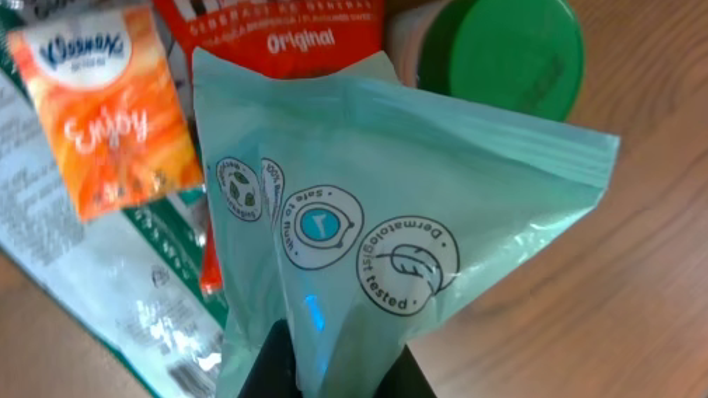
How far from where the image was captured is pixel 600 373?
0.39 metres

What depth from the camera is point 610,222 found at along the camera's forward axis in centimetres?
35.2

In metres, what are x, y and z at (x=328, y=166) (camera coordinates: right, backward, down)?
(-0.005, -0.083, -0.006)

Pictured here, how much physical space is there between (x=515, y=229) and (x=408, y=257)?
0.02m

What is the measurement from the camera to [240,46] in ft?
0.59

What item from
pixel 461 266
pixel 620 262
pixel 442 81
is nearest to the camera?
pixel 461 266

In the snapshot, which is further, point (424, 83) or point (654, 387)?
point (654, 387)

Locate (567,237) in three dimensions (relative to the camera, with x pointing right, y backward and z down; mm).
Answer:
(153, -339, 28)

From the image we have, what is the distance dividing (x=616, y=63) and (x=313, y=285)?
12.83 inches

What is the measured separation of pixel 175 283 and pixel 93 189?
0.228ft

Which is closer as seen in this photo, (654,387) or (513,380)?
(513,380)

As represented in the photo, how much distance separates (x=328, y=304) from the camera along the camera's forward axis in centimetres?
7.2

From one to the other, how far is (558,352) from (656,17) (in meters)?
0.25

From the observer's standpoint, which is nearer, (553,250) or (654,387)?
(553,250)

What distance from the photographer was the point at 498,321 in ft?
1.09

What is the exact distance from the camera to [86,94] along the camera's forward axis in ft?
0.53

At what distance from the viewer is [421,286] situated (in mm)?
72

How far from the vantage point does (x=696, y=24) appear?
1.115ft

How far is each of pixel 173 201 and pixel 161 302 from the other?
0.05 meters

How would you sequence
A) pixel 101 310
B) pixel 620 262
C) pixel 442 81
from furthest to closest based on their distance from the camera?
1. pixel 620 262
2. pixel 101 310
3. pixel 442 81

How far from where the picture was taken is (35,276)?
0.20m

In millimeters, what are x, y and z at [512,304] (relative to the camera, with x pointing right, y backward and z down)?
(112, -333, 75)

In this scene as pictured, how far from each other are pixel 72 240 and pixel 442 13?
0.630 ft
